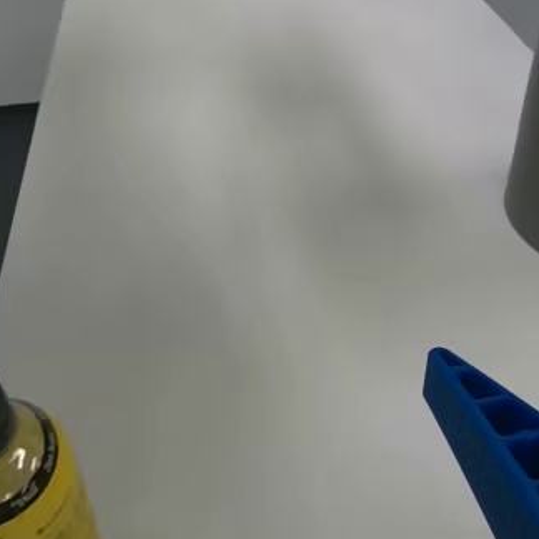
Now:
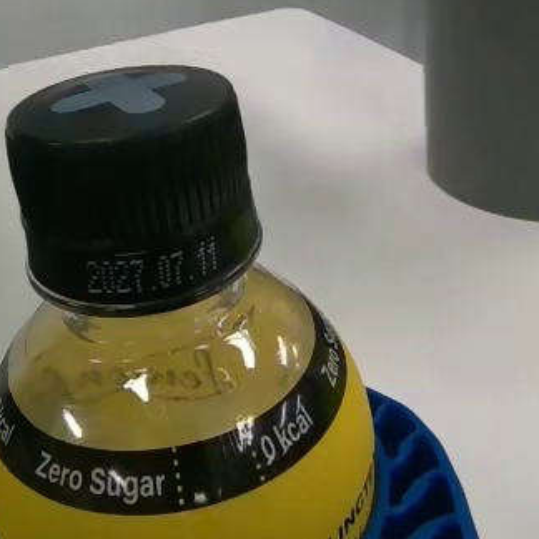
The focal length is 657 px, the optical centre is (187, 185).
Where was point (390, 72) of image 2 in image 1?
[515, 76]
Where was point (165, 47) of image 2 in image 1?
out of view
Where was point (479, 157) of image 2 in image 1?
out of view
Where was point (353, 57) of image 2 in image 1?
[485, 49]
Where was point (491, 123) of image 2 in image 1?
out of view
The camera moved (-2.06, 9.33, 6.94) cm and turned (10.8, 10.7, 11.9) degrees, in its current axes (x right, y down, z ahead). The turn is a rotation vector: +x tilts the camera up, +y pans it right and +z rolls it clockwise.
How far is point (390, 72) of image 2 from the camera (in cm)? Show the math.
Match in image 1: (515, 76)
Lens distortion: small
With the camera's turn undone = (515, 76) rotated by (-10.8, -10.7, -11.9) degrees = (355, 156)
Parallax in y = 156 − 72 = 84 px
Pixels from centre = 156 − 185 = -29 px
Depth = (focal length × move down − pixels from centre × move ahead) ÷ parallax = (657 × 9.33 − (-29) × 6.94) ÷ 84 = (6129.81 − (-201.26)) ÷ 84 = 6331.07 ÷ 84 = 75.4 cm
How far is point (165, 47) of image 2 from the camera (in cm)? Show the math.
Match in image 1: out of view, so can't triangulate
Depth ≈ 93.3 cm
